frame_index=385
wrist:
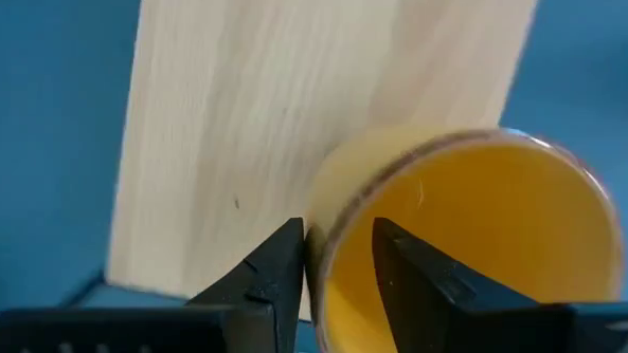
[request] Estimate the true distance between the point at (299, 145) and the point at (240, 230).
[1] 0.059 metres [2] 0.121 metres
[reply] 1
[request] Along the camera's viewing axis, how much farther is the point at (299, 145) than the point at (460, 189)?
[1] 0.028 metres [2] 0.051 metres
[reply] 2
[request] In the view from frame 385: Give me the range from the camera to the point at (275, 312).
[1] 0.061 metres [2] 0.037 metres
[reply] 1
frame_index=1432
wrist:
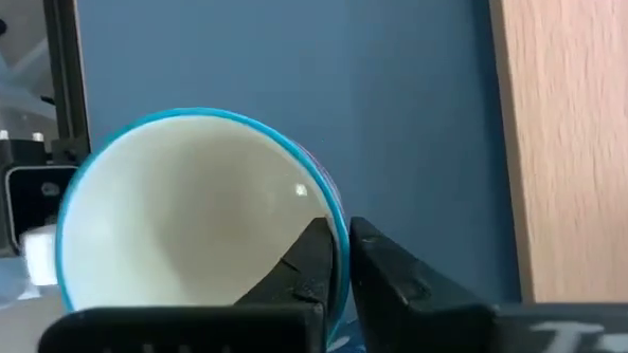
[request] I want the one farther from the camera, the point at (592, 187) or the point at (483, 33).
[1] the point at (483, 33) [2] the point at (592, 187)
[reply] 1
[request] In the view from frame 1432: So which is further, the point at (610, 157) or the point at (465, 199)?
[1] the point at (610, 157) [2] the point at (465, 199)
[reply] 2
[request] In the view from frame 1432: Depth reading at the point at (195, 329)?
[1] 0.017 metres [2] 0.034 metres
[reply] 2
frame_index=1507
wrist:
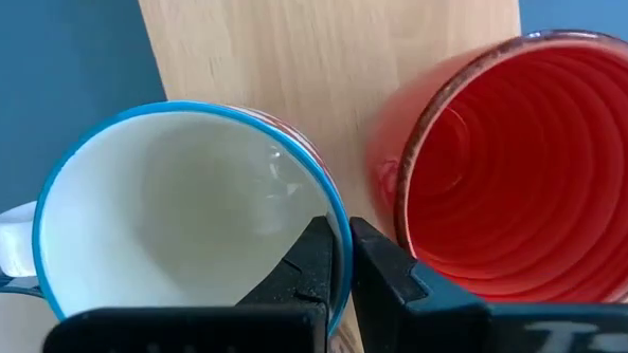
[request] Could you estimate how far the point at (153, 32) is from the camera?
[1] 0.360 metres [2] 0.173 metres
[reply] 2
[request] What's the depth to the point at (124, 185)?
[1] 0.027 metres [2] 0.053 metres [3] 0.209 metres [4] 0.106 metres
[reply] 4
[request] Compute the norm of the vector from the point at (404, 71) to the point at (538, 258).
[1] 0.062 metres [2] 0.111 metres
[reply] 2
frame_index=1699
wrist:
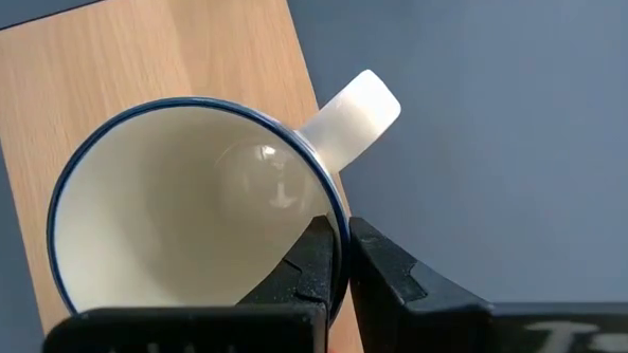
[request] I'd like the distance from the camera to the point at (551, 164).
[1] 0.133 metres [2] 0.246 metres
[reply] 2
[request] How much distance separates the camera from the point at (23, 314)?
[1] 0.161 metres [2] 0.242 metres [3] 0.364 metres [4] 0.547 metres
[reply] 2
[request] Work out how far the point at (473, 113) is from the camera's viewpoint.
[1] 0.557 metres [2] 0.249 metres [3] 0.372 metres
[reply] 2
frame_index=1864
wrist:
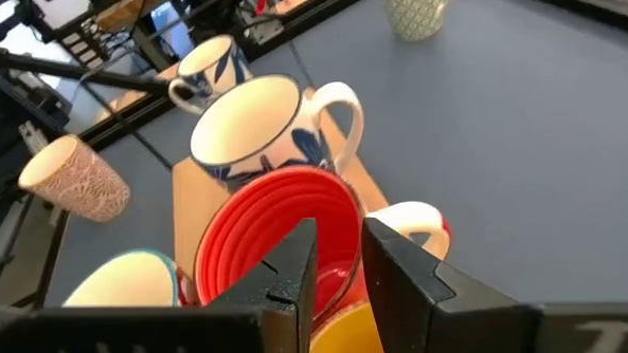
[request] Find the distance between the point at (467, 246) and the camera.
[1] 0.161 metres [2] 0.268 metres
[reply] 2
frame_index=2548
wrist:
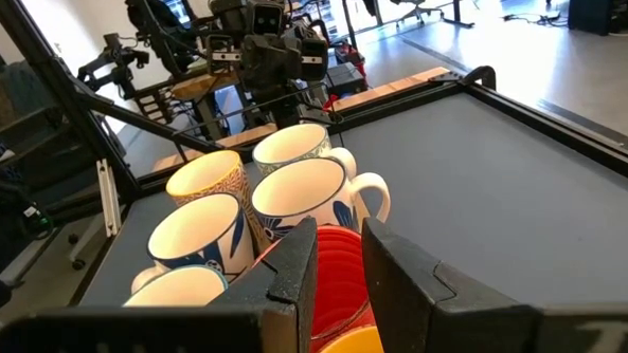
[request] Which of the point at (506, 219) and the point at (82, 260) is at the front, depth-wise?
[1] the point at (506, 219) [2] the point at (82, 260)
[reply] 1
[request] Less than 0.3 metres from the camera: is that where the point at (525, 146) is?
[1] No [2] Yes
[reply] 1
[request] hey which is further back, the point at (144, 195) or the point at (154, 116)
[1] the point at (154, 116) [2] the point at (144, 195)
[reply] 1
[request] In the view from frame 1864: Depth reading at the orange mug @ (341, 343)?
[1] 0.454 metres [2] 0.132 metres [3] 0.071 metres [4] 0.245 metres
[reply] 2
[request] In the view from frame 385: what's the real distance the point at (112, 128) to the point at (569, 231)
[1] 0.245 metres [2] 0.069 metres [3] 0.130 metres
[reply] 1
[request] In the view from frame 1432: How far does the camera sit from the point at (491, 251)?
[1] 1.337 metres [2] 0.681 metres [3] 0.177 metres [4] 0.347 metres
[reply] 3
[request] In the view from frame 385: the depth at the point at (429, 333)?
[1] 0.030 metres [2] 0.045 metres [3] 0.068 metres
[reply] 3
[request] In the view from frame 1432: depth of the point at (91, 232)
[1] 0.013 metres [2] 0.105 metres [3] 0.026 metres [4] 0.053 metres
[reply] 2
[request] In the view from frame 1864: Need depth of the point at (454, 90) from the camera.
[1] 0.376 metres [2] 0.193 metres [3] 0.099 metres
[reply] 1
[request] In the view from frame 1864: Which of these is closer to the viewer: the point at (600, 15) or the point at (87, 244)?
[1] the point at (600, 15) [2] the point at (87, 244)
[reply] 1
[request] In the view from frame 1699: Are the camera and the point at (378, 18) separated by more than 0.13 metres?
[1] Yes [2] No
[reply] 1
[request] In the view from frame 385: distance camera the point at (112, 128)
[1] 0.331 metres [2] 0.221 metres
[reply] 2
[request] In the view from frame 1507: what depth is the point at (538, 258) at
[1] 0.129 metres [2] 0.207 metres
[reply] 1
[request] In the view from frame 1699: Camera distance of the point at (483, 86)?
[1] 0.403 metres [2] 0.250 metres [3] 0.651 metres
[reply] 2
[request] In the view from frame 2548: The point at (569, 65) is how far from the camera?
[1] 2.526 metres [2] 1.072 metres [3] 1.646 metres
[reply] 1
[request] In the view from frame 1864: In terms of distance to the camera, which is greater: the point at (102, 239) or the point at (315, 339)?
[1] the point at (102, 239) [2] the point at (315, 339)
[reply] 1
